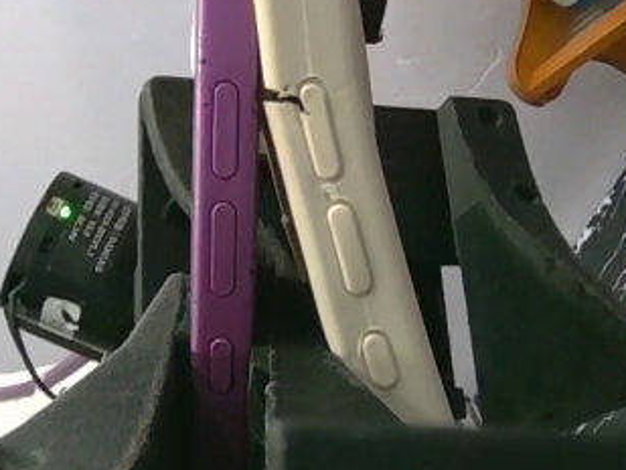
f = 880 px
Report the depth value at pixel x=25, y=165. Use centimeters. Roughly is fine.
roughly 74 cm
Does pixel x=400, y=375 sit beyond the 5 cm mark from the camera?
yes
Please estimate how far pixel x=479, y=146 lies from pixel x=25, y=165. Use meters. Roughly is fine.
roughly 0.57 m
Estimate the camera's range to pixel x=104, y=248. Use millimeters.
roughly 305 mm
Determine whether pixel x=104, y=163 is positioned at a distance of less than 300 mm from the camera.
no
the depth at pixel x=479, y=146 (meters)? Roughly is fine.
roughly 0.25 m
